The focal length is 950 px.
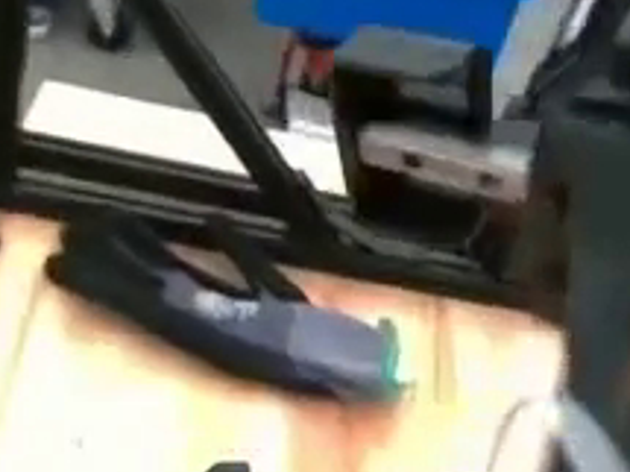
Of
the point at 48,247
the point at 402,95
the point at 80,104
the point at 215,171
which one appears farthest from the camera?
the point at 80,104

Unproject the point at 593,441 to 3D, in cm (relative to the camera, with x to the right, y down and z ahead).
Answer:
(4.8, 3.6, 16.6)

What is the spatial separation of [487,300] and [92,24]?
82.02 inches

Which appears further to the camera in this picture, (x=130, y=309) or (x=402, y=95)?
(x=130, y=309)

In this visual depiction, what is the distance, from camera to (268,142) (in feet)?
1.997

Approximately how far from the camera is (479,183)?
0.759 feet

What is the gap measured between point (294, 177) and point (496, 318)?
0.170 metres

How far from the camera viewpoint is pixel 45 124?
706 millimetres

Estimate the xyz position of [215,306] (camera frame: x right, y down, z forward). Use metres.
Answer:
(-0.059, 0.042, 0.557)

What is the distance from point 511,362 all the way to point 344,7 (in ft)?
4.904

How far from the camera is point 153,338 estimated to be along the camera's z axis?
1.808ft

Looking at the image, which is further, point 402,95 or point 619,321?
point 402,95

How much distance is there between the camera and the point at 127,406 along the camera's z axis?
19.77 inches

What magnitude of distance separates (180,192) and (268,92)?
71.85 inches

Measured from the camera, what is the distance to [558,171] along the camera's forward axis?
19.6 cm

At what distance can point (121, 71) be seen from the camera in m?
2.383

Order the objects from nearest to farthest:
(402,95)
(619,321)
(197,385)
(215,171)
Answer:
(619,321) < (402,95) < (197,385) < (215,171)

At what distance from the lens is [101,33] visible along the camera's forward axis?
248.9cm

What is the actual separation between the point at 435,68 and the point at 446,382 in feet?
1.283

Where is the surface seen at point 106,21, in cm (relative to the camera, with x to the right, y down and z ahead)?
(-53.8, -54.2, 248.3)

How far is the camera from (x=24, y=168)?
0.649 metres

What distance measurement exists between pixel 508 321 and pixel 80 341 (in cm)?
29.5

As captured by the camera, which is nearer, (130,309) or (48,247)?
(130,309)
